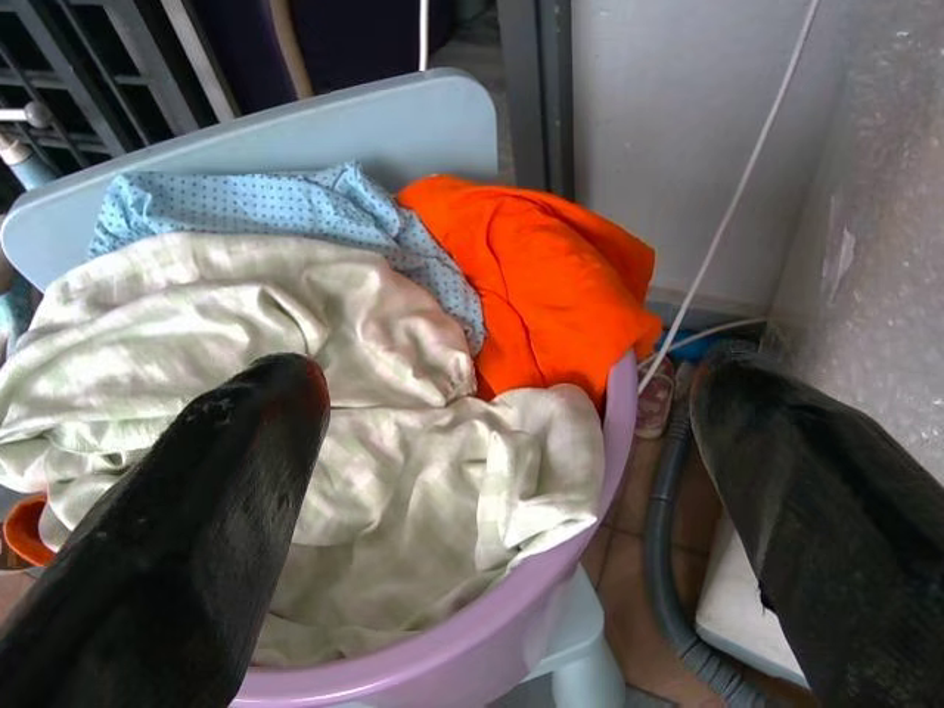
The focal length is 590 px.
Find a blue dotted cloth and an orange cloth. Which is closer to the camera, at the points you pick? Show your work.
Blue dotted cloth: pixel (252, 207), depth ≈ 40.2 cm
Orange cloth: pixel (546, 282), depth ≈ 36.0 cm
Depths: 36.0 < 40.2
Closer to the camera: orange cloth
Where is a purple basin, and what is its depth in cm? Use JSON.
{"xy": [487, 649], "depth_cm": 24.2}
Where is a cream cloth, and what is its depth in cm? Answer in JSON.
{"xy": [354, 332], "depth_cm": 34.8}
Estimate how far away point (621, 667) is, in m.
0.76
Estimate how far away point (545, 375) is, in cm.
34.3
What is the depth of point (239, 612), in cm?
7.1
